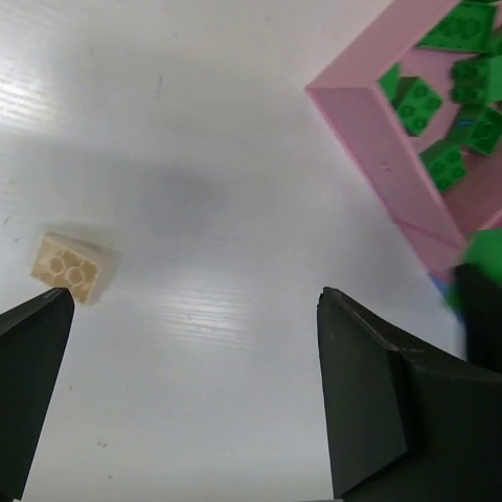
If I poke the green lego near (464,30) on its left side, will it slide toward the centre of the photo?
no
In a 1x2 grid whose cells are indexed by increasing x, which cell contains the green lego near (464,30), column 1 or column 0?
column 1
